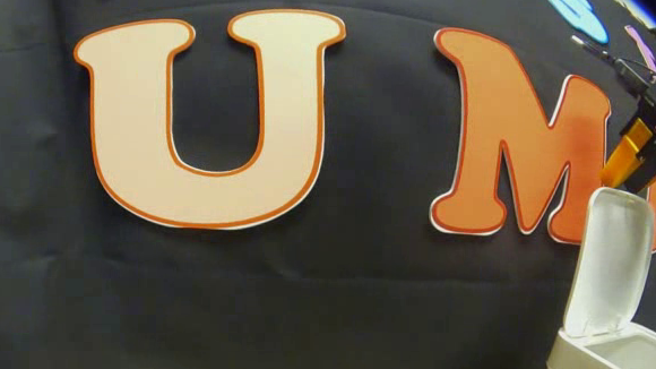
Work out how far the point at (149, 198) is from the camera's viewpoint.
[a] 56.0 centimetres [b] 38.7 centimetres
[b] 38.7 centimetres
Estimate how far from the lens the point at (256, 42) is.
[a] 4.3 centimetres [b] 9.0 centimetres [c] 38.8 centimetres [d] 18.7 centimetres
[c] 38.8 centimetres
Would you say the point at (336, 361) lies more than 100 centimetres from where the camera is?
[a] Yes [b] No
[b] No
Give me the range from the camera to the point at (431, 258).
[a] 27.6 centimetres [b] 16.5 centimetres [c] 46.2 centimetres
[c] 46.2 centimetres
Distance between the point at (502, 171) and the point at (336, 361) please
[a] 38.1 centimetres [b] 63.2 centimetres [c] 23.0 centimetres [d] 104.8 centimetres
[a] 38.1 centimetres
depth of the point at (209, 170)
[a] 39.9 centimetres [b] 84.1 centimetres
[a] 39.9 centimetres
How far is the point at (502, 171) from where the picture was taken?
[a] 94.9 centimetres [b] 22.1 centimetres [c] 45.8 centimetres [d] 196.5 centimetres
[c] 45.8 centimetres
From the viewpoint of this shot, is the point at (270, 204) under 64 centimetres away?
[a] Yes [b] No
[a] Yes
